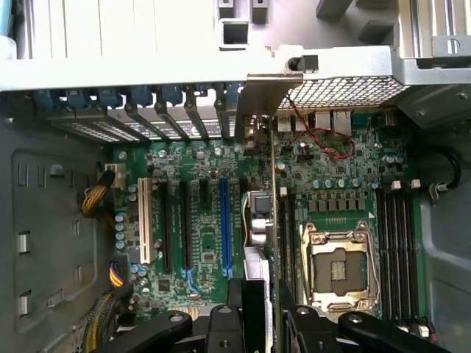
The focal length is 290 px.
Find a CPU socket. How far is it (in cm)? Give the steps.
Position in the image: (339, 268)
Edges: (303, 270), (373, 265)
Apparent size = sqrt((373 - 303)^2 + (270 - 265)^2) = 70 px
True size ≈ 7.5 cm
Depth = focal length * true size / apparent size = 290 * 7.5 / 70 = 31.1 cm
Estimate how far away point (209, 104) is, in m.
0.198
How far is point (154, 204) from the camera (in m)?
0.303
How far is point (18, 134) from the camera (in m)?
0.180
